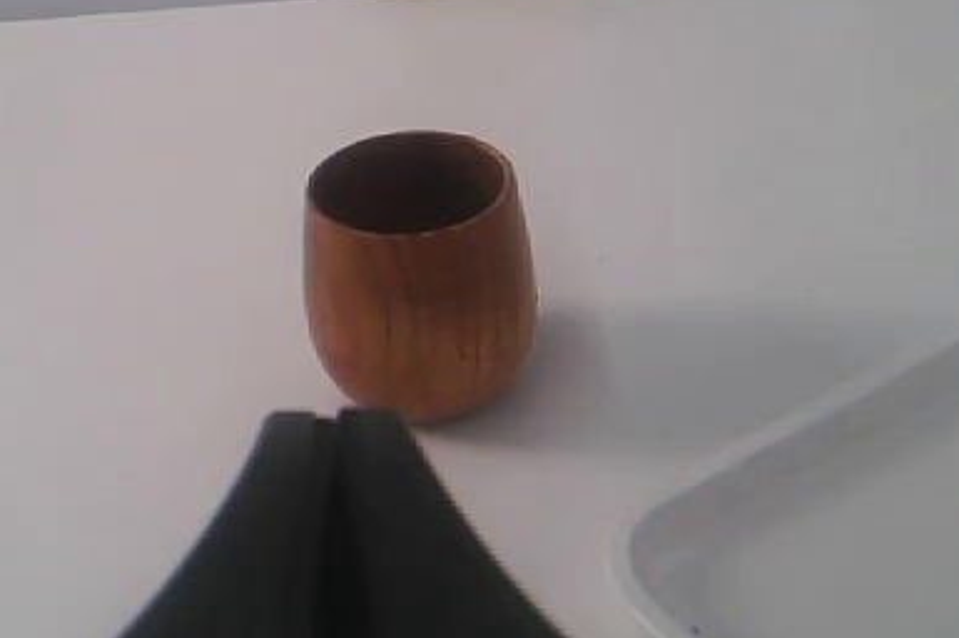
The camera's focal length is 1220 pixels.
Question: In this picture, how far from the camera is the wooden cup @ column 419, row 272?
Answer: about 35.9 centimetres

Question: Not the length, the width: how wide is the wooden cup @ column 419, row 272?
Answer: about 7.1 centimetres

